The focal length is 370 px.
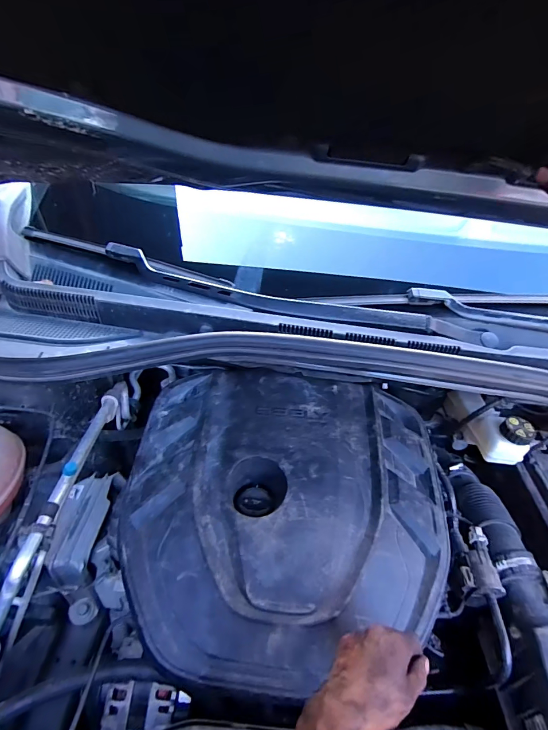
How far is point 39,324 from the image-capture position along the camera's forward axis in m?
0.623

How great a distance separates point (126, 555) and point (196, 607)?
0.392ft

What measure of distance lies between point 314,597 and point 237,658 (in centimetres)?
11.7

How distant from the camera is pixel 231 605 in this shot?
0.473 metres

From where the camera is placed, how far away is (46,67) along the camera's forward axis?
0.440 meters

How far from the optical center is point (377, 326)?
0.624 meters

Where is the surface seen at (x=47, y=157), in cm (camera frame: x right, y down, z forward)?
(-27.4, -25.1, 44.9)

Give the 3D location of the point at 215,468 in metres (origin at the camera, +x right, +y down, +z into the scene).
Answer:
(-0.093, 0.165, 0.588)

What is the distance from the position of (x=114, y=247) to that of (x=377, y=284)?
536mm

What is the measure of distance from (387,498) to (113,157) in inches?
23.30

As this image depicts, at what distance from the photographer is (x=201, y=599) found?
0.481m

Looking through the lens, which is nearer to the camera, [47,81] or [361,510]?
[47,81]

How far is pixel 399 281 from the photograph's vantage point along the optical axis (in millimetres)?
805

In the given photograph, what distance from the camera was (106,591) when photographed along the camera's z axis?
0.576 meters

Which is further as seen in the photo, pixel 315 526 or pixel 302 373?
pixel 302 373

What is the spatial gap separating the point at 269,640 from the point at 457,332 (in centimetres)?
55.9

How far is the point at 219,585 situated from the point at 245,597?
3.7 centimetres

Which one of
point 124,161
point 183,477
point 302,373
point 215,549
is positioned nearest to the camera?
point 124,161

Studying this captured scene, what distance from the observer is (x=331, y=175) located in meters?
0.480

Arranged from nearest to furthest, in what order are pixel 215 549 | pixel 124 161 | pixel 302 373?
pixel 124 161 → pixel 215 549 → pixel 302 373

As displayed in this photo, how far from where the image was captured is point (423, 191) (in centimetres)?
45.8

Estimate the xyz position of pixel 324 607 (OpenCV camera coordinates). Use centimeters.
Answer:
(6.5, 31.2, 47.8)

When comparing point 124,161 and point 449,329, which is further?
point 449,329
